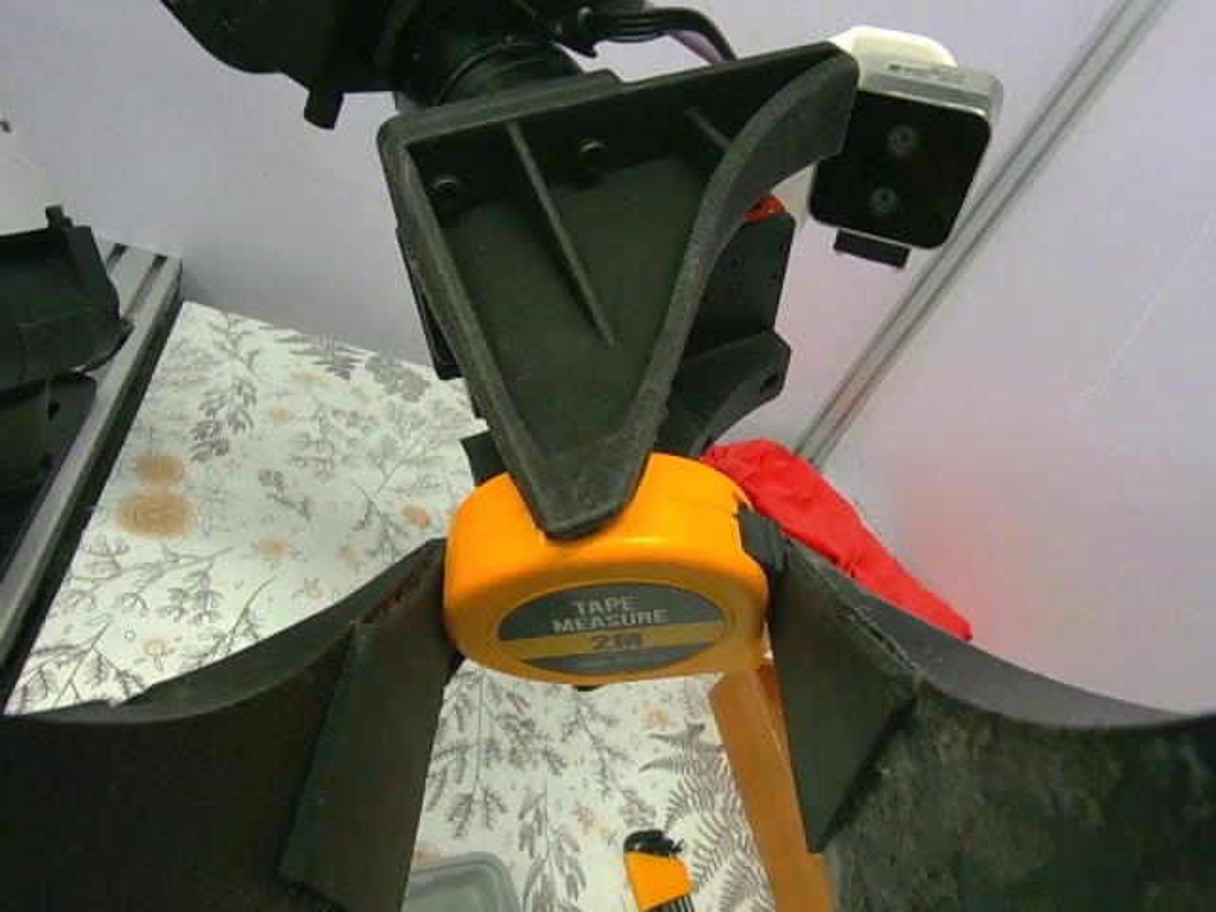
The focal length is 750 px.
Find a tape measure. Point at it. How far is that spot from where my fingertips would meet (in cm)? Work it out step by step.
Where the fingertips would meet: at (611, 557), depth ≈ 14.9 cm
Tape measure: at (656, 597), depth ≈ 11.9 cm
Ahead = object depth - fingertip depth = 11.9 - 14.9 = -3.0 cm
Right of the fingertips ≈ 0.7 cm
Down from the fingertips ≈ 0.3 cm
Straight-line distance = sqrt(ahead^2 + right^2 + down^2) = sqrt((-3.0)^2 + 0.7^2 + 0.3^2) = 3.1 cm
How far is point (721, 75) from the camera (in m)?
0.150
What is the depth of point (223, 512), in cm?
45.7
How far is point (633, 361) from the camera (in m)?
0.124
